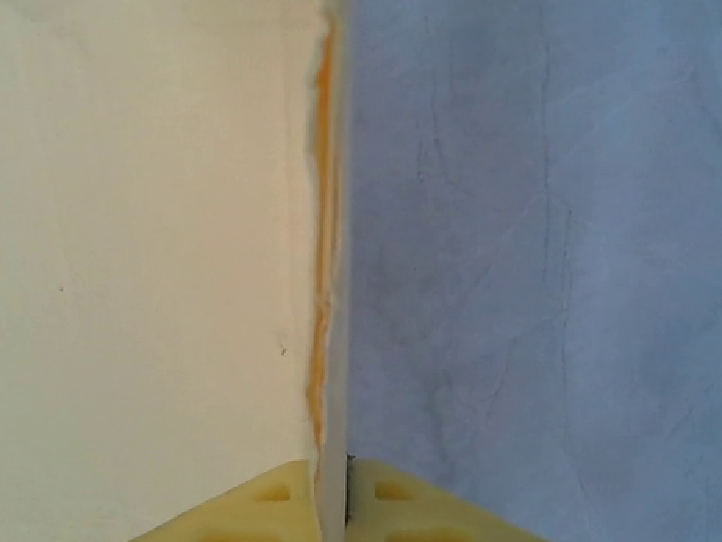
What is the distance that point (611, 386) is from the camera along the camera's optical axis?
191mm

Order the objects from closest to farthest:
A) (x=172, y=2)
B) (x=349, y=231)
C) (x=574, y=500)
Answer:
(x=172, y=2)
(x=349, y=231)
(x=574, y=500)

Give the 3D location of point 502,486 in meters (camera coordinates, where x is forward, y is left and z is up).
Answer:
(0.190, -0.043, -0.066)

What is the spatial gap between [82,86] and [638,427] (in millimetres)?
187

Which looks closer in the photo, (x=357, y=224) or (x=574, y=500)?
(x=357, y=224)

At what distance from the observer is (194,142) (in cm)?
15.2

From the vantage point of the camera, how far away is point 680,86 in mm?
178

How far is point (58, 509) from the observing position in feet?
0.543

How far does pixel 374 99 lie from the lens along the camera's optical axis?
16.2cm

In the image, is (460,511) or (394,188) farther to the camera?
(394,188)

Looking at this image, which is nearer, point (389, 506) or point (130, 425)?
point (389, 506)

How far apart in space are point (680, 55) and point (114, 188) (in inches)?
6.25

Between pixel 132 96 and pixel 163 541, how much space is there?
114mm

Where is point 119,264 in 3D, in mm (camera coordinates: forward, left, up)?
(155, 62, 2)

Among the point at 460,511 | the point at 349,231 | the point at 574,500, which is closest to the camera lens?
the point at 460,511

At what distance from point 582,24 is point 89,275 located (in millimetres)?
148

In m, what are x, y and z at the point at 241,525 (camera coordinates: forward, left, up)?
(0.070, 0.014, -0.030)

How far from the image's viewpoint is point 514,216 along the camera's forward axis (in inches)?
6.91

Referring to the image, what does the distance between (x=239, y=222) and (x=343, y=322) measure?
0.130ft

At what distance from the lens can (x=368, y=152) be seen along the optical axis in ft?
0.539

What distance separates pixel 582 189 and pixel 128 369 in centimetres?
13.5

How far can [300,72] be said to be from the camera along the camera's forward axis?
15.4 cm

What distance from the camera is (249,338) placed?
0.165 meters
